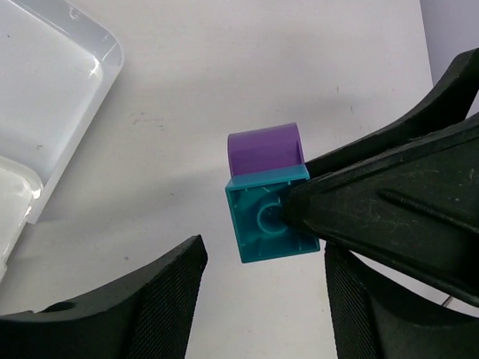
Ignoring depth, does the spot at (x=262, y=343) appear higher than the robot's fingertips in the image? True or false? False
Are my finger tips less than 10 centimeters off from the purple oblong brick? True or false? True
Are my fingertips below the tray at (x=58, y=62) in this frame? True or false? True
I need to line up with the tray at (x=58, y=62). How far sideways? 15.2 centimeters left
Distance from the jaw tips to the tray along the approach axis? 14.9 centimeters
